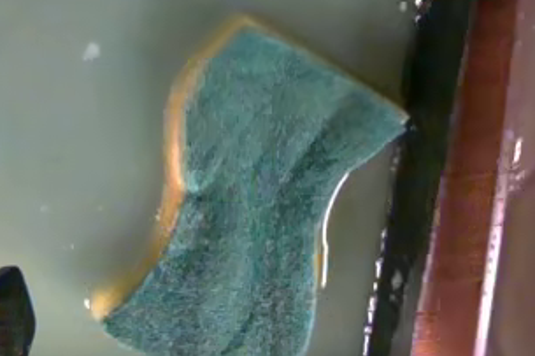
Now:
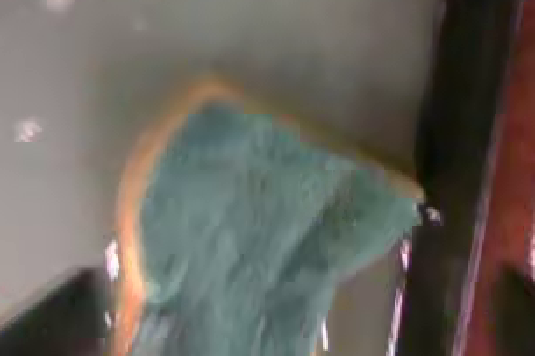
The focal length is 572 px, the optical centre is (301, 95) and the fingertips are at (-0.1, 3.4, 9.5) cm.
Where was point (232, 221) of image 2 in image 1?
[258, 125]
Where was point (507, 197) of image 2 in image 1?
[478, 123]
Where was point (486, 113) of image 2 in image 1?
[458, 54]
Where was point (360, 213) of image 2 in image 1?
[357, 122]
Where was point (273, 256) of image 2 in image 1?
[289, 154]
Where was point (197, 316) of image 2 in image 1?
[227, 200]
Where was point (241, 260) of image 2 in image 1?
[264, 156]
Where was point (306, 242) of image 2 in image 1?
[315, 144]
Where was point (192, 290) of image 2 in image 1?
[224, 179]
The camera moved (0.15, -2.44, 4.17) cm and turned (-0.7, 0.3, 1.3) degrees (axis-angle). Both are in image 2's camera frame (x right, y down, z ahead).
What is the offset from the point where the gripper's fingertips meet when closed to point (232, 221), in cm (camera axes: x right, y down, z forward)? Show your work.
In image 1: (258, 125)
Lens distortion: small
With the camera's turn undone = (258, 125) rotated by (0.7, -0.3, -1.3) degrees = (256, 119)
Parallax in y = 119 - 221 = -102 px
Pixels from centre = 119 - 95 = 24 px
Depth = (focal length * move down - pixels from centre * move ahead) / parallax = (572 * (-2.44) - 24 * 4.17) / (-102) = (-1395.68 - 100.08) / (-102) = -1495.76 / (-102) = 14.7 cm
Right of the camera = (x - centre x) * depth / focal length = (232 - 301) * 14.7 / 572 = -1.8 cm
Down from the camera = (y - centre y) * depth / focal length = (221 - 95) * 14.7 / 572 = 3.2 cm
Offset = (right, down, depth) - fingertips = (-1.8, 3.2, 14.7) - (-0.1, 3.4, 9.5) = (-1.7, -0.2, 5.2) cm
Between the fingers? no
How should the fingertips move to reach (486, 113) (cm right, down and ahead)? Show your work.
In image 1: (458, 54)
Lens distortion: small
With the camera's turn undone = (458, 54) rotated by (0.7, -0.3, -1.3) degrees = (454, 44)
Parallax in y = 44 - 113 = -69 px
Pixels from centre = 44 - 95 = -51 px
Depth = (focal length * move down - pixels from centre * move ahead) / parallax = (572 * (-2.44) - (-51) * 4.17) / (-69) = (-1395.68 - (-212.67)) / (-69) = -1183.01 / (-69) = 17.1 cm
Right of the camera = (x - centre x) * depth / focal length = (486 - 301) * 17.1 / 572 = 5.5 cm
Down from the camera = (y - centre y) * depth / focal length = (113 - 95) * 17.1 / 572 = 0.5 cm
Offset = (right, down, depth) - fingertips = (5.5, 0.5, 17.1) - (-0.1, 3.4, 9.5) = (5.6, -2.9, 7.6) cm
Between the fingers? no
